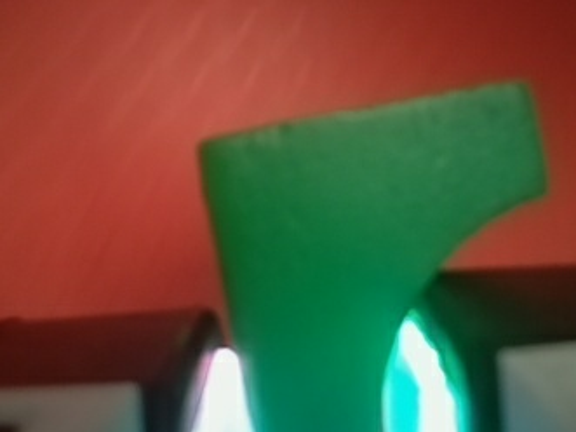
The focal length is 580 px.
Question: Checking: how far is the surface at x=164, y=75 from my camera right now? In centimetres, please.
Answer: 12

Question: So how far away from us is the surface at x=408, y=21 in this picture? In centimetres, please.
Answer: 13

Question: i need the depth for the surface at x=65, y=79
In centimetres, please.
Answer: 12

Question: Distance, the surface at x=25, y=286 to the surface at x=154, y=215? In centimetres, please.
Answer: 3

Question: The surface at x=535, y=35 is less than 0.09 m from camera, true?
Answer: No.

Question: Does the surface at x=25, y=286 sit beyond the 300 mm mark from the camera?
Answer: No.

